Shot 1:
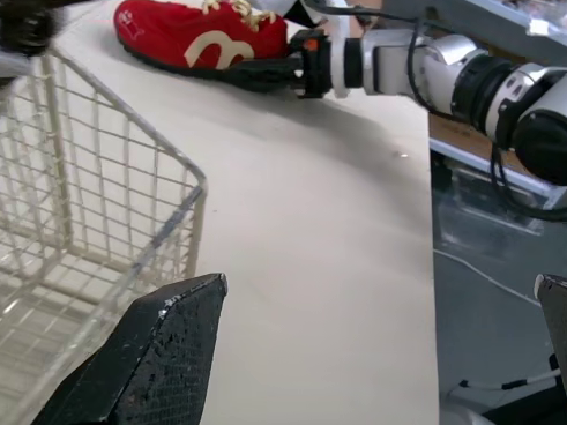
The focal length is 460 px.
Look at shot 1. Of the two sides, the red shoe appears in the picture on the left.
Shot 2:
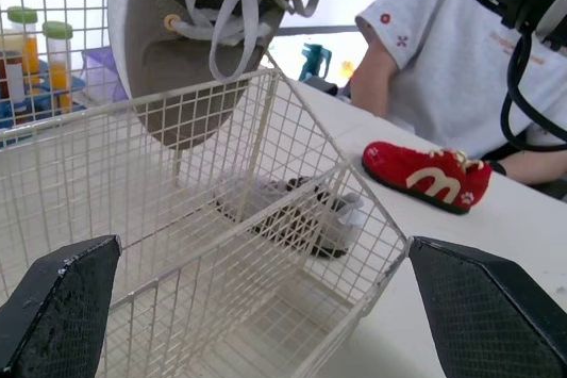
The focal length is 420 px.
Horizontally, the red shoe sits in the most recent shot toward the right.
